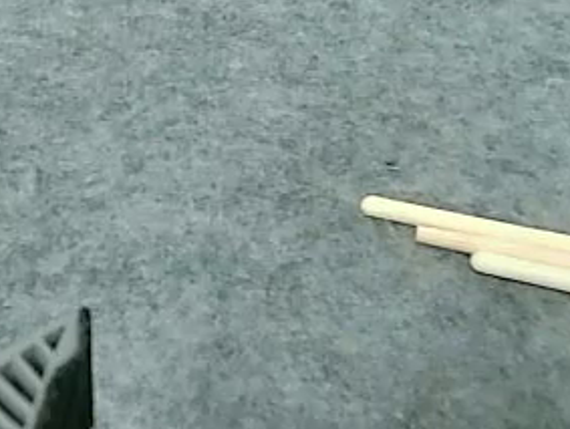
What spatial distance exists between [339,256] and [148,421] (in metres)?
0.06

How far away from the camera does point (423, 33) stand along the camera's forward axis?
0.25m

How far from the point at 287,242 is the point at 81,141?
0.06 m

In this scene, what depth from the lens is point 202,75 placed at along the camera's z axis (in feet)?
0.78

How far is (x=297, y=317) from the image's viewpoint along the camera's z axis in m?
0.20

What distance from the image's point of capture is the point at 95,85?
0.759 feet

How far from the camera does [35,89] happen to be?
0.23 meters

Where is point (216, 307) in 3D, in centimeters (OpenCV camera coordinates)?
(-1.5, 2.0, 20.1)

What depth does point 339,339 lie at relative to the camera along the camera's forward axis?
0.655 feet

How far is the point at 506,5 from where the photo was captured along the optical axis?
0.27 m

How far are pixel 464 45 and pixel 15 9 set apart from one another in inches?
4.85

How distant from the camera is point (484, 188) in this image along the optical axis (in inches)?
8.91

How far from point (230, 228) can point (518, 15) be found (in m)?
0.11

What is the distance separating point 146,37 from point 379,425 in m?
0.12

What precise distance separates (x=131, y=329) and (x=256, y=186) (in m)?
0.05

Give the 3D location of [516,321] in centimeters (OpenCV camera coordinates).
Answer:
(4.9, 2.3, 20.7)

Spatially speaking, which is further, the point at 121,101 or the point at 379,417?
the point at 121,101

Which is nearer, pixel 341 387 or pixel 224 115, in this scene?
pixel 341 387

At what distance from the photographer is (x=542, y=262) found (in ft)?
0.69

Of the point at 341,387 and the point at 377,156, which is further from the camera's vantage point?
the point at 377,156

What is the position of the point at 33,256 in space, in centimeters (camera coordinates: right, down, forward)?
(-5.7, 1.0, 20.2)
